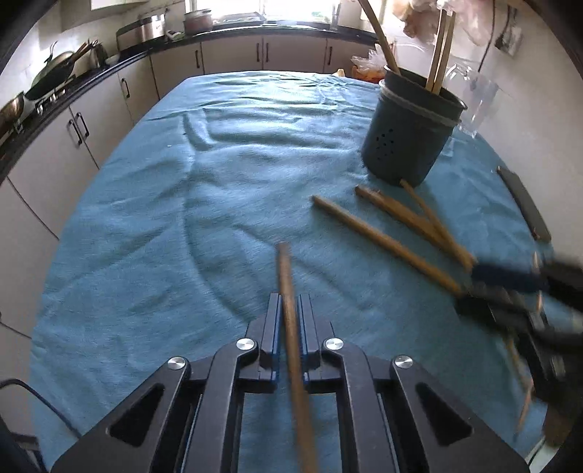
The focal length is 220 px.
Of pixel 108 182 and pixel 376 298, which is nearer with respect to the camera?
pixel 376 298

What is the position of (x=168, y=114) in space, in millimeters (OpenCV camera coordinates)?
(-180, -190, 255)

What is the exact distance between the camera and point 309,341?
8.5 cm

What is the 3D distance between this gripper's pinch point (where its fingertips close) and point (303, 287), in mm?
12

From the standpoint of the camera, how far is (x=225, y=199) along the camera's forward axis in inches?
6.63

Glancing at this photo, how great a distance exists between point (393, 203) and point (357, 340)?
0.116 metres

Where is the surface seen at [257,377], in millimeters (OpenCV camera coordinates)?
(-12, 48, 69)

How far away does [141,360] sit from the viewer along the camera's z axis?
0.325 feet

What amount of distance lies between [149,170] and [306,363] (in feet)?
0.719

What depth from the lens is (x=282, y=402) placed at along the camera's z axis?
0.098 m

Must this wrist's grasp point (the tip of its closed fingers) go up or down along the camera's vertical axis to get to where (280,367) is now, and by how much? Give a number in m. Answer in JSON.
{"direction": "down", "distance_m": 0.035}

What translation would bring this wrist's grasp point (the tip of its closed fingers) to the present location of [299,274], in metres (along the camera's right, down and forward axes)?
(0.006, -0.015, 0.009)

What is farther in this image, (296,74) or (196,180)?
(296,74)

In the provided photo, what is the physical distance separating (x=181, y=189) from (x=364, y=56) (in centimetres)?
138.6

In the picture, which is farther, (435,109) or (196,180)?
(196,180)

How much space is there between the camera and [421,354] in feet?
0.371

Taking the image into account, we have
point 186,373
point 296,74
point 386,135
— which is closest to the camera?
point 186,373

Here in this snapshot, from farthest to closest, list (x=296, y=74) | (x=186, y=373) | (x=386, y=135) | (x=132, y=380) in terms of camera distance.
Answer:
(x=296, y=74), (x=386, y=135), (x=132, y=380), (x=186, y=373)

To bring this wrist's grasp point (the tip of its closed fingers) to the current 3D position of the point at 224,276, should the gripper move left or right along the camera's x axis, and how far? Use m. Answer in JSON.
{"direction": "left", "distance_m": 0.041}

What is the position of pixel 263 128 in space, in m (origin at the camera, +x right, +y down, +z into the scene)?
(-0.030, -0.129, 0.230)

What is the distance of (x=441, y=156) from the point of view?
0.243 meters

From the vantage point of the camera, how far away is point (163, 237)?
0.480ft

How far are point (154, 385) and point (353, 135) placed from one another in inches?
11.08

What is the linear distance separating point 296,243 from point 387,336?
0.282ft

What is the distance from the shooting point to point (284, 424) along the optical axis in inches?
3.55

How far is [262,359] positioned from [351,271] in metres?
0.088

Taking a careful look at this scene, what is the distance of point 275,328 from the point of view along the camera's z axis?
0.310 ft
